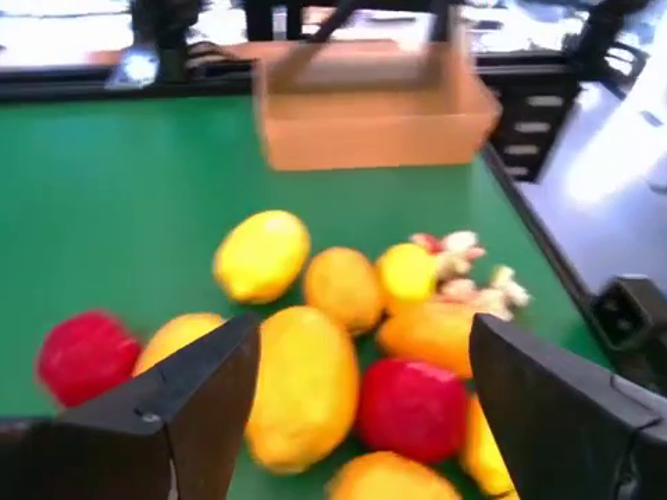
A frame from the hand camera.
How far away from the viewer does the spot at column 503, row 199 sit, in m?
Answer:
about 0.483 m
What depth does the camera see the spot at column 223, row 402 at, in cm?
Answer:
about 7.9 cm
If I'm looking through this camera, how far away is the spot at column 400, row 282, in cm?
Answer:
about 34.7 cm
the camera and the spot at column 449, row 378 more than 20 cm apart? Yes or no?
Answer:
yes
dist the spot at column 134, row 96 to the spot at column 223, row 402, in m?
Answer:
about 0.601 m
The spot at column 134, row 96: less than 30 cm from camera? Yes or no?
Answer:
no
